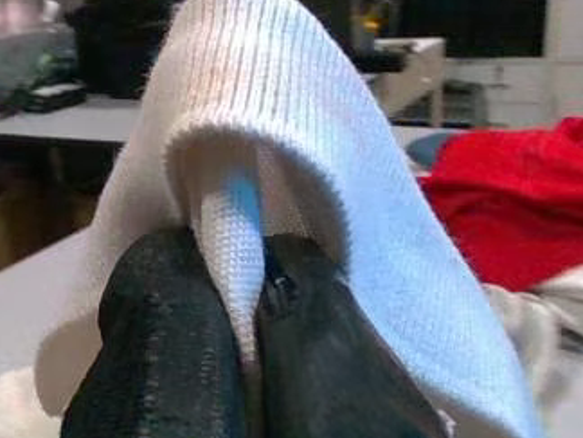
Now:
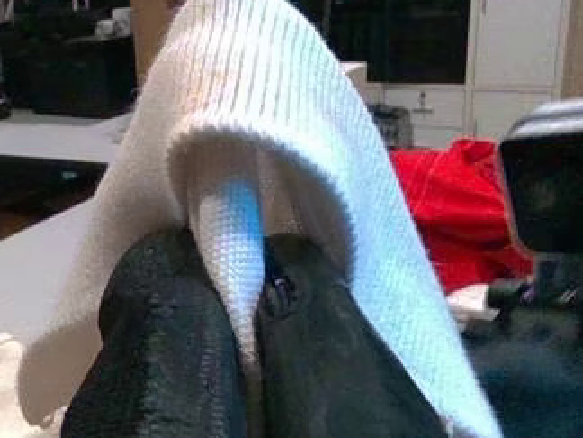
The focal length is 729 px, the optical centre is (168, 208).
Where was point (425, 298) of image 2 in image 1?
on the gripper
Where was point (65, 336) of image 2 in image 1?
on the gripper
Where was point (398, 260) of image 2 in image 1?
on the gripper
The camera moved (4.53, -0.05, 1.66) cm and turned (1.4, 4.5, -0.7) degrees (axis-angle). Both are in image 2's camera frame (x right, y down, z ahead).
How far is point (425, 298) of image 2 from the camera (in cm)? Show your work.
In image 1: it moves with the camera, so can't triangulate
Depth by eye ~ 9.9 cm
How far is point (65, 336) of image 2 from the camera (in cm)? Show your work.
In image 1: it moves with the camera, so can't triangulate
Depth by eye ~ 10.4 cm
